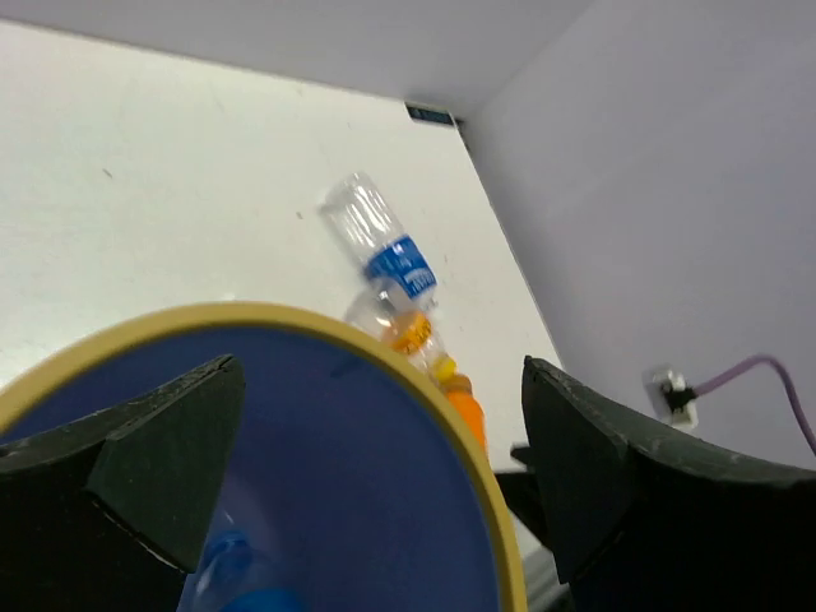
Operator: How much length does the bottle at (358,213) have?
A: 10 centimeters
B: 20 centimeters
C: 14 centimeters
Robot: B
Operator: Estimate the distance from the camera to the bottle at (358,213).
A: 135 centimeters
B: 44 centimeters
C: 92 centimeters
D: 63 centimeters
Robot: D
